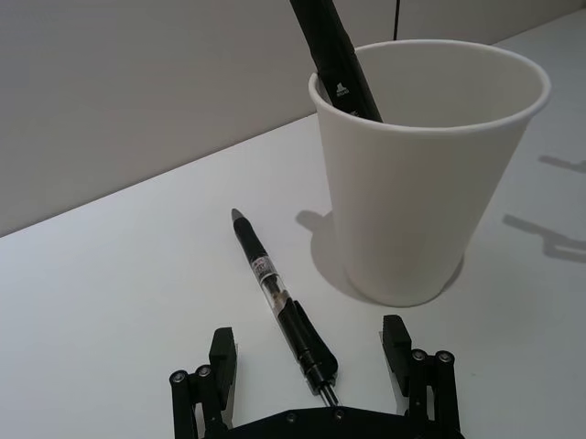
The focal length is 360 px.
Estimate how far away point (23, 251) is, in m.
0.249
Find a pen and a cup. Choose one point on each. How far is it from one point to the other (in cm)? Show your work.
Pen: pixel (279, 303), depth ~ 19.0 cm
Cup: pixel (430, 175), depth ~ 12.2 cm
Gap in the image plane ~ 8.1 cm
Depth gap = 19.0 - 12.2 = 6.8 cm
Distance = sqrt(gap in the image plane**2 + depth gap**2) = sqrt(8.1**2 + 6.8**2) = 10.6 cm
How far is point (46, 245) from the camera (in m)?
0.253
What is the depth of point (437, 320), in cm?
18.8
